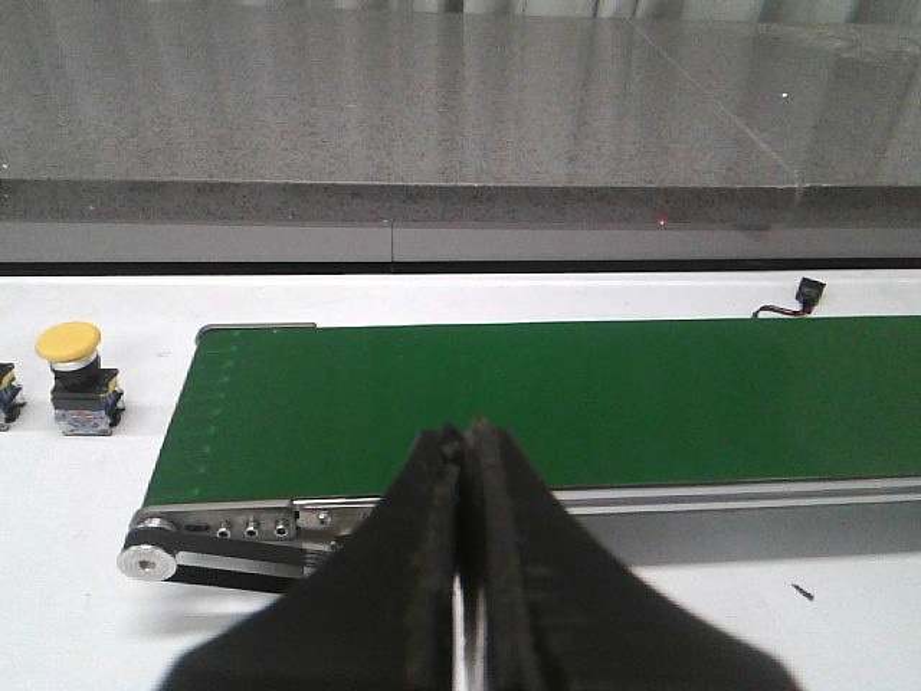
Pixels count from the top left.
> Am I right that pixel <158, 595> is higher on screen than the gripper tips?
No.
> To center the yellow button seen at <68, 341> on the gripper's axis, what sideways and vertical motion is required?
Move 24.7 cm to the left and 10.4 cm down.
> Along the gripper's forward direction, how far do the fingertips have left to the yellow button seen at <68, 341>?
33.0 cm in the pointing direction.
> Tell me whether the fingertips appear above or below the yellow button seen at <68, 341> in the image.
In the image, the fingertips are below the yellow button seen at <68, 341>.
